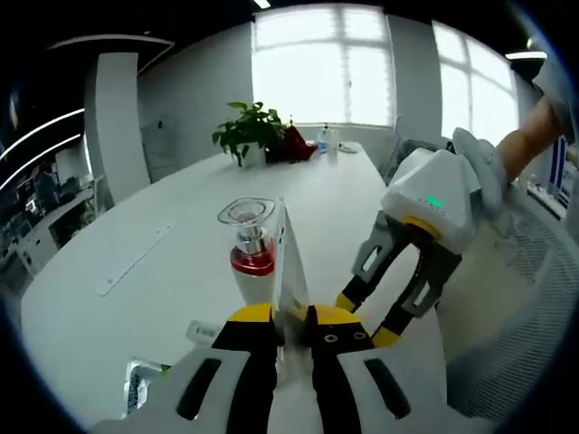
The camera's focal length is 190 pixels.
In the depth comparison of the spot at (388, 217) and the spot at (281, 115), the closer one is the spot at (388, 217).
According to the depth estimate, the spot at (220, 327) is 182 mm from the camera.
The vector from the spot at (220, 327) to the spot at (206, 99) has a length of 2888 mm.
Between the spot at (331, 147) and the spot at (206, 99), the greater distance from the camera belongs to the spot at (206, 99).
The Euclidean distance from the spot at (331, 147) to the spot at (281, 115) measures 1339 mm.
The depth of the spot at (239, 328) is 74 mm.
